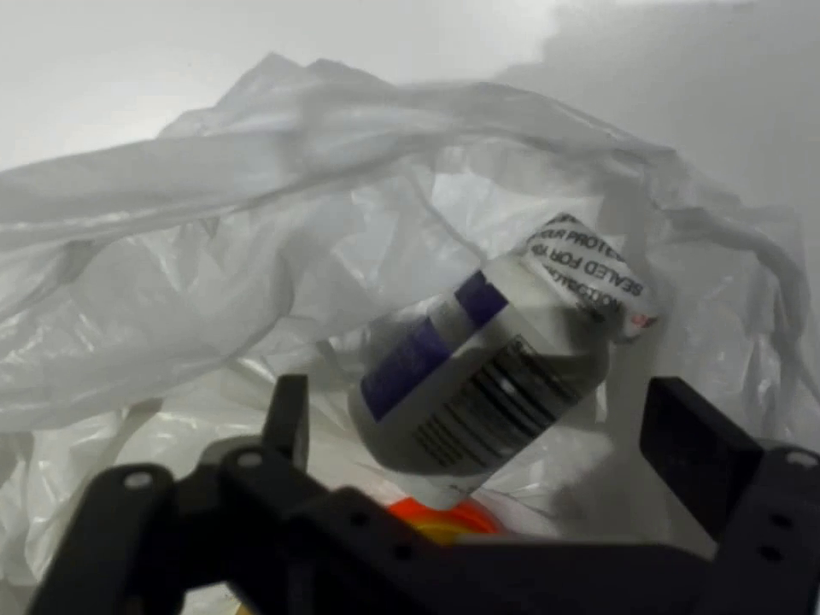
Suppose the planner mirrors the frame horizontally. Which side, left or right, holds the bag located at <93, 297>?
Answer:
right
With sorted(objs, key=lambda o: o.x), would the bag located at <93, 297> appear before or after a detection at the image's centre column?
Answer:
before
